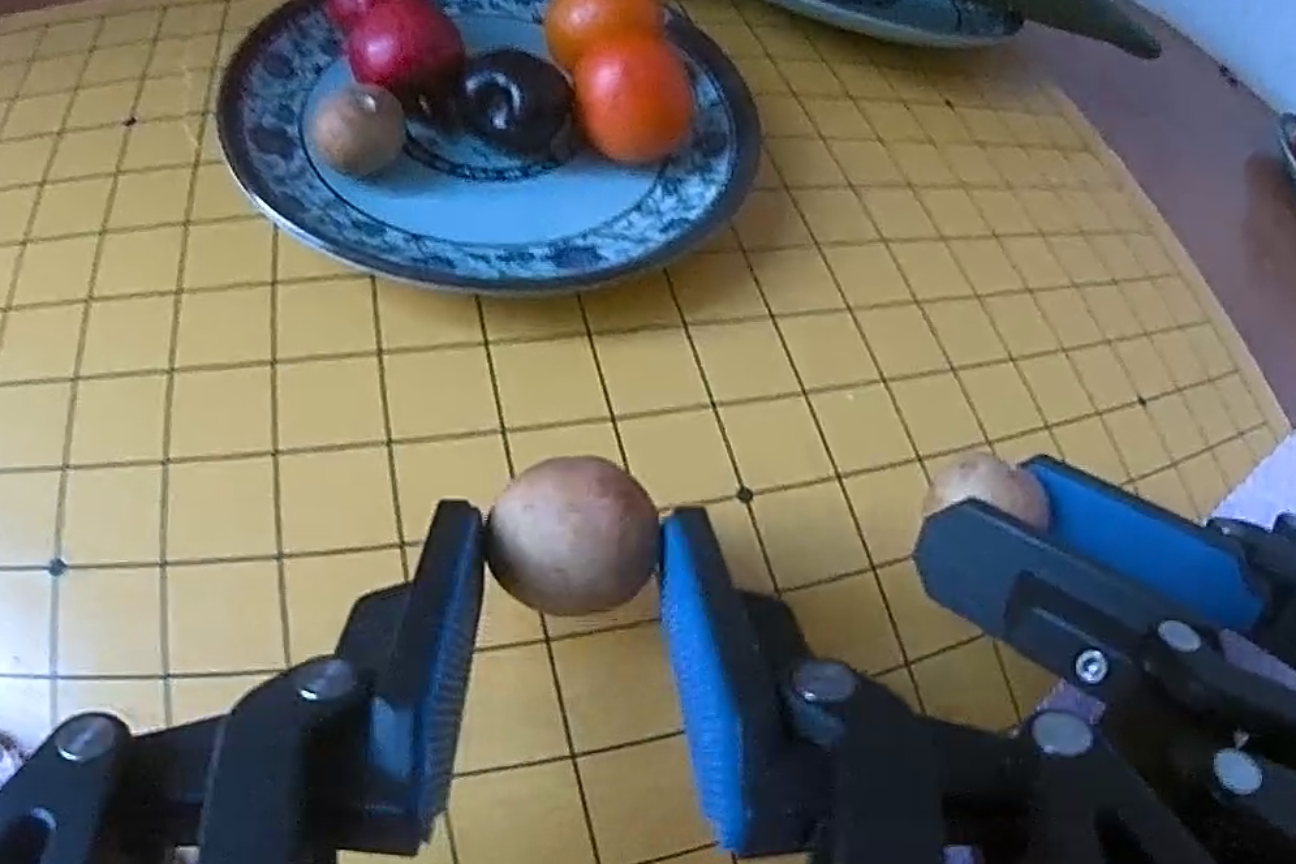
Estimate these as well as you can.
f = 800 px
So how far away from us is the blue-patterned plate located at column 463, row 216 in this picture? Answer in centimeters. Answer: 19.2
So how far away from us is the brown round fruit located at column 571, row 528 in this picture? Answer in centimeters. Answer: 11.1
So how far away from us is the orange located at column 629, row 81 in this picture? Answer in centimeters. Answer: 19.1
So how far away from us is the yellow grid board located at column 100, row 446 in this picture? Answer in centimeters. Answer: 14.5
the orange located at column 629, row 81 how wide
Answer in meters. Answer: 0.029
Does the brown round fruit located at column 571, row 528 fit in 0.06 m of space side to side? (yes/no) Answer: Yes.
